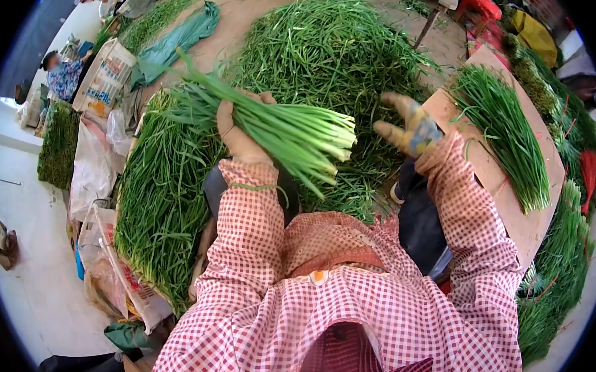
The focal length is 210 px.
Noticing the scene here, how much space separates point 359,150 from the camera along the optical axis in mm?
784

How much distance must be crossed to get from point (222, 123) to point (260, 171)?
0.100 m

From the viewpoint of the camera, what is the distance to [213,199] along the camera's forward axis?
386mm

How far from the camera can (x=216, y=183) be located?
0.392 metres

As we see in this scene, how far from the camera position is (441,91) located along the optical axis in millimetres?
376

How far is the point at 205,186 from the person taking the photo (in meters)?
0.404

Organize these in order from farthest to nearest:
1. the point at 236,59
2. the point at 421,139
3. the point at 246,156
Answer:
1. the point at 236,59
2. the point at 246,156
3. the point at 421,139

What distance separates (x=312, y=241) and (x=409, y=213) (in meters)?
0.216

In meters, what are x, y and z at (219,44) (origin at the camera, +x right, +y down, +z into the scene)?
(-0.489, -0.879, 1.005)

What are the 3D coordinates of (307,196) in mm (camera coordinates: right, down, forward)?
(37, 42, 798)

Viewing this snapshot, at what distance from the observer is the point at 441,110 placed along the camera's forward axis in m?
0.378

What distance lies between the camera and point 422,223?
36.1 cm

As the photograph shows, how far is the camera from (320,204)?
788 millimetres

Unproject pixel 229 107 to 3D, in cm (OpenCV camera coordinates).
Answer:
(-10.6, -12.0, 29.3)

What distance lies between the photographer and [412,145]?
0.894ft

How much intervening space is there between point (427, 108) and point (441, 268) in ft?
1.151

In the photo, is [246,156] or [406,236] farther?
[406,236]

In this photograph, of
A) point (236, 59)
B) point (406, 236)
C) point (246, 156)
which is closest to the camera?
point (246, 156)

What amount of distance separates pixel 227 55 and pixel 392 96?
1.080 m

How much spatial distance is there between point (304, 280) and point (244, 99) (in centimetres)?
27.5

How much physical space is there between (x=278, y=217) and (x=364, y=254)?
0.156m

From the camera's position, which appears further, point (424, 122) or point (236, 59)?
point (236, 59)
